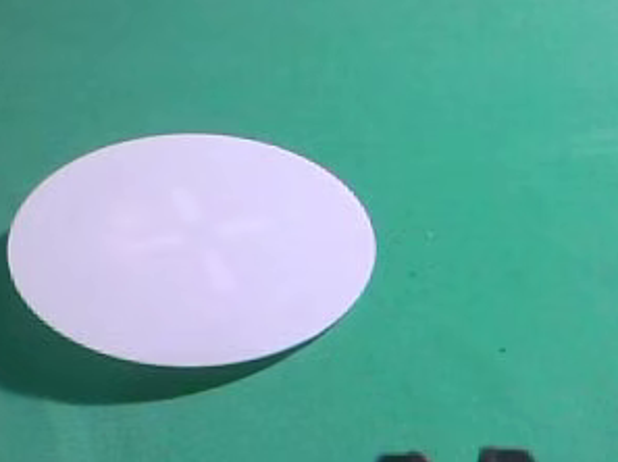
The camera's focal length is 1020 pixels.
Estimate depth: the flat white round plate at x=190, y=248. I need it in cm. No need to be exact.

roughly 35 centimeters

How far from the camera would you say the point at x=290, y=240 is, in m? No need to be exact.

roughly 0.35 meters

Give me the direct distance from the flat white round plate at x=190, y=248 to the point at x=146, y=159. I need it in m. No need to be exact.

roughly 0.05 meters

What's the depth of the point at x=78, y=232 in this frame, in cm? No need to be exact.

roughly 35 centimeters

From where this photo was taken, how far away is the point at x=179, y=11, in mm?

roughly 501 millimeters

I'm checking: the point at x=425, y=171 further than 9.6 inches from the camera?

yes

